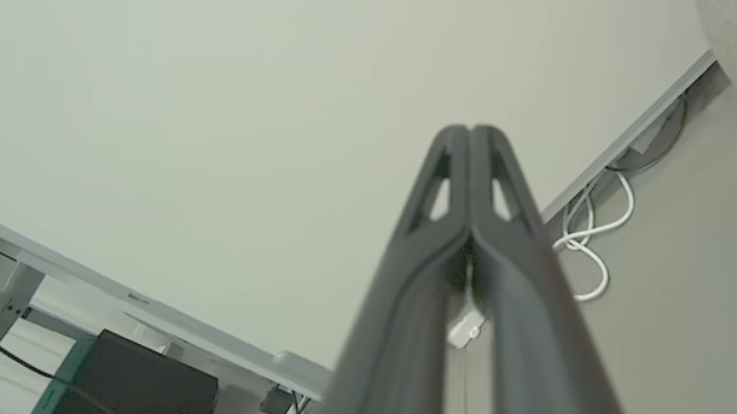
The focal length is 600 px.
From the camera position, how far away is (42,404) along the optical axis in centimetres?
206.0

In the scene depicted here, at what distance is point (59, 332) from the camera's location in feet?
7.78

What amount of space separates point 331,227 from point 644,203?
46.6 cm

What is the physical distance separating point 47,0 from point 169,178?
278 millimetres

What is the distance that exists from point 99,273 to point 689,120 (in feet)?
3.07

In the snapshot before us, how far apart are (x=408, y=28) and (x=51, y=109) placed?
0.49 meters

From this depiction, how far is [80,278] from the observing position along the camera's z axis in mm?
1042

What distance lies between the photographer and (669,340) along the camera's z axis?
2.197 ft

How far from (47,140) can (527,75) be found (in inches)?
26.07

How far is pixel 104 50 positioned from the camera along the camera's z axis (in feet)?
2.60

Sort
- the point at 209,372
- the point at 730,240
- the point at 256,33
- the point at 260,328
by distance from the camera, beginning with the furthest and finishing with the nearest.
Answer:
the point at 209,372 > the point at 260,328 > the point at 256,33 > the point at 730,240

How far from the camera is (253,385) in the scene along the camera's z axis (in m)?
2.16

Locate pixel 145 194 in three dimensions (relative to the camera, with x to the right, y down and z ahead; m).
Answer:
(-0.319, -0.022, 0.929)

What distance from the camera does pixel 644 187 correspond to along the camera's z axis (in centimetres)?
82.0

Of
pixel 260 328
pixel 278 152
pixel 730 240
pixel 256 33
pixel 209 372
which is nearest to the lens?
pixel 730 240

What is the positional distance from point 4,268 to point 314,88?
0.84m

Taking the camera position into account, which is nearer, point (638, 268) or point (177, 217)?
point (638, 268)

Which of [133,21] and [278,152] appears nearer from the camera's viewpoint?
[133,21]

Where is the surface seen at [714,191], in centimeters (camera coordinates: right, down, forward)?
(43.6, -1.4, 69.8)

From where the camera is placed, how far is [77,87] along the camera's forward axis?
82.9cm

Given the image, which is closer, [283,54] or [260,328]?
[283,54]

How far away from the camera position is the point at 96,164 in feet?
2.96

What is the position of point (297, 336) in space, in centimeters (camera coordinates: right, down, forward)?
(-11.7, 21.7, 109.2)
